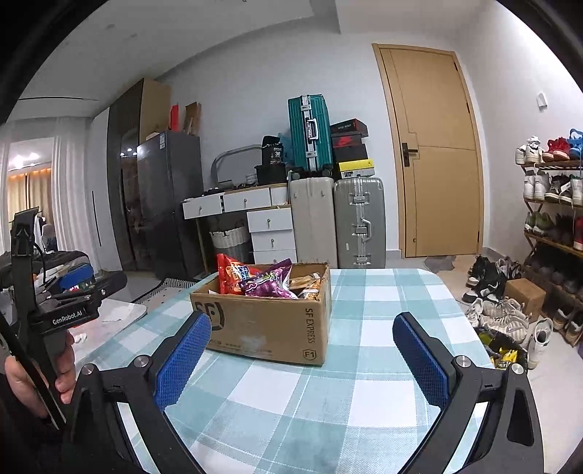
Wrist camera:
Check whether the distance from the camera to the point at <313, 255> exceeds 10 feet.
(1) No
(2) Yes
Answer: (1)
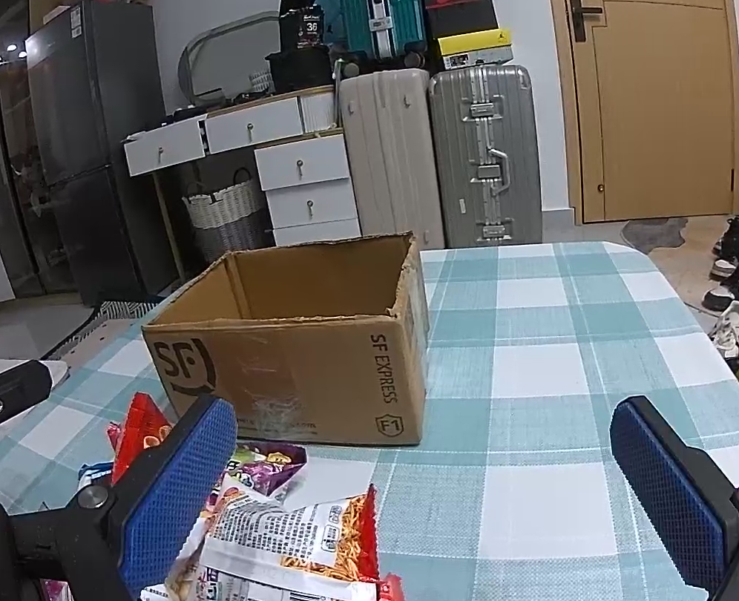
Check whether the distance from the camera to the point at <513, 531> exceeds 0.34 feet.
(1) No
(2) Yes
Answer: (2)
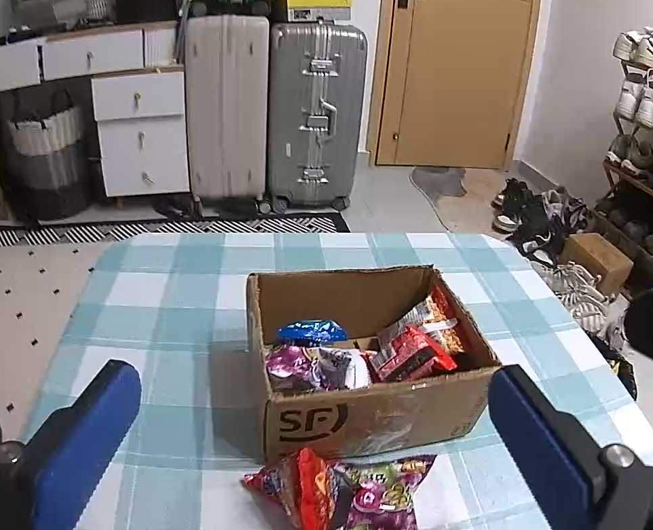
Check whether the distance from the camera to the point at <631, 267> exceeds 8 feet.
(1) No
(2) Yes
Answer: (1)
